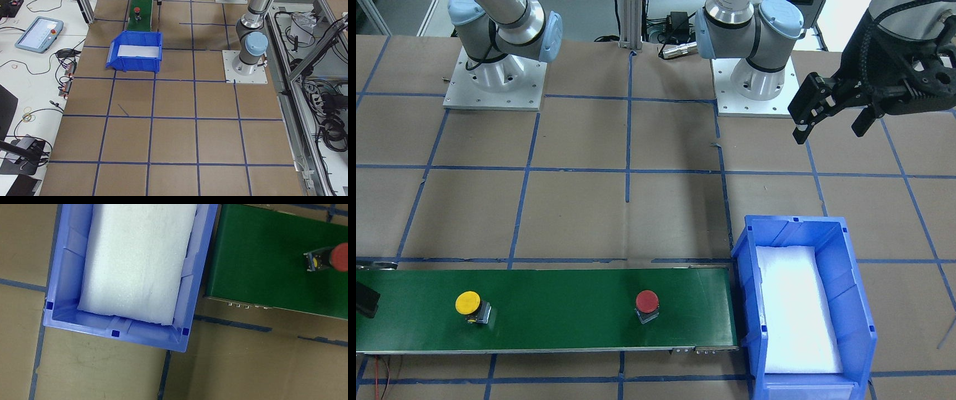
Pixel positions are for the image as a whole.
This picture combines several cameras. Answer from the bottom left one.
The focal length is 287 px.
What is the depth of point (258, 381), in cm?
55.4
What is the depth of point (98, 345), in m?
0.54
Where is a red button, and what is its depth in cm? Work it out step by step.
Position in the image: (339, 257)
Endpoints: (339, 244), (339, 271)
Size in the image = 271 − 244 = 27 px
True size ≈ 3.7 cm
Distance = focal length × true size / size in the image = 287 × 3.7 / 27 = 39.3 cm
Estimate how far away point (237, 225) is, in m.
0.45
